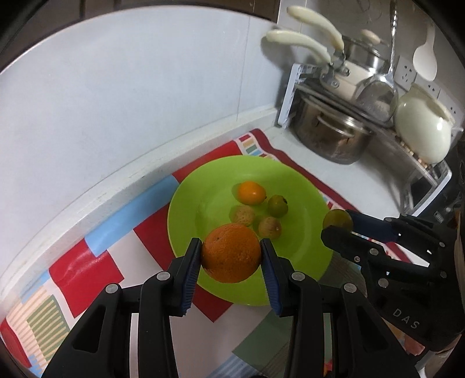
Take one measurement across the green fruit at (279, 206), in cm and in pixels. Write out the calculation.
Physical size: about 2.7 cm
Edges: (267, 206), (288, 206)
Size in the image = 288 - 267 = 21 px
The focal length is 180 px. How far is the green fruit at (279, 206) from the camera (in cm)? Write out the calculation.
Depth = focal length * physical size / size in the image = 180 * 2.7 / 21 = 23.1 cm
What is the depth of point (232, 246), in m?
0.098
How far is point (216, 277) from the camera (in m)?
0.097
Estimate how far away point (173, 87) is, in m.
0.177
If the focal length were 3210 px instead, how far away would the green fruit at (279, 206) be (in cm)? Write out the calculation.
Depth = focal length * physical size / size in the image = 3210 * 2.7 / 21 = 412.7 cm
